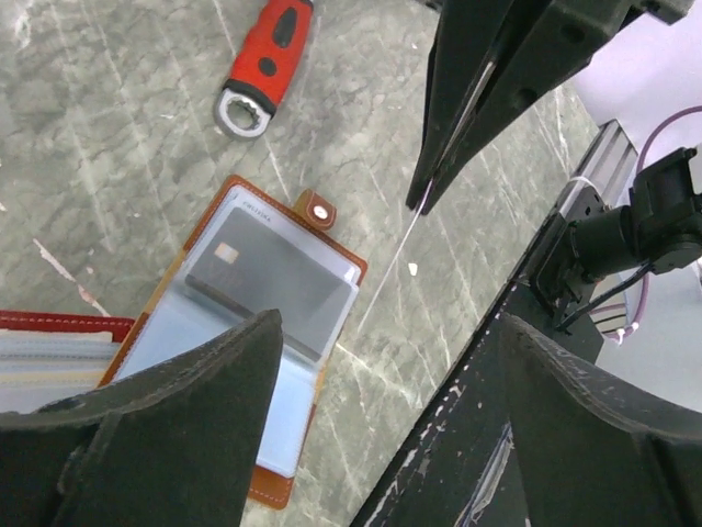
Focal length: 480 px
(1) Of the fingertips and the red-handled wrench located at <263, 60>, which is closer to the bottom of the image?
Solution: the fingertips
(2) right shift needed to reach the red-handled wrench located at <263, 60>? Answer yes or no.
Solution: no
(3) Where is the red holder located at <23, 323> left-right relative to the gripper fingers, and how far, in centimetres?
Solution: left: 15.6 centimetres
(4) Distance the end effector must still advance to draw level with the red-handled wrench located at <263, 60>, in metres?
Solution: 0.212 metres
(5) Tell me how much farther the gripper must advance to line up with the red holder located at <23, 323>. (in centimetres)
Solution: 2.3 centimetres
